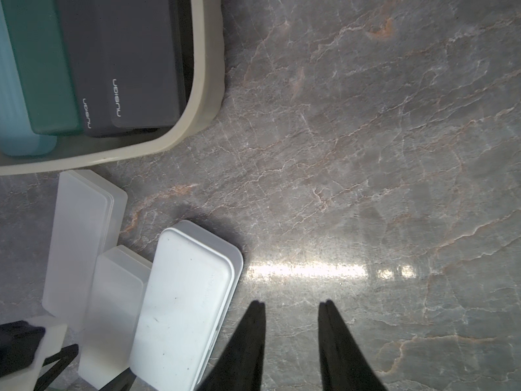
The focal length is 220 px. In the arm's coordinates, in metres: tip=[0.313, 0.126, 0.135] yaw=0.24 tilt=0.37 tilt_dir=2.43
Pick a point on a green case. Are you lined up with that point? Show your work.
Green case: pixel (32, 23)
Where the gripper would land: (317, 225)
Gap right in the picture ≈ -0.272 m
Gap up in the picture ≈ 0.175 m
Picture right, in the arm's axes = (cos(yaw), sin(yaw)) = (cos(0.24), sin(0.24)) = (0.971, 0.238)
Picture up, in the arm's axes = (-sin(yaw), cos(yaw)) = (-0.238, 0.971)
Move = gap right × picture right + gap up × picture up = -0.272 × (0.971, 0.238) + 0.175 × (-0.238, 0.971) = (-0.306, 0.105) m
Goal = tip + move = (0.313, 0.126) + (-0.306, 0.105) = (0.007, 0.231) m
Length of the move = √((-0.306)² + 0.105²) = 0.324 m
Lined up (within 0.02 m)? 0.324 ≥ 0.02, so no
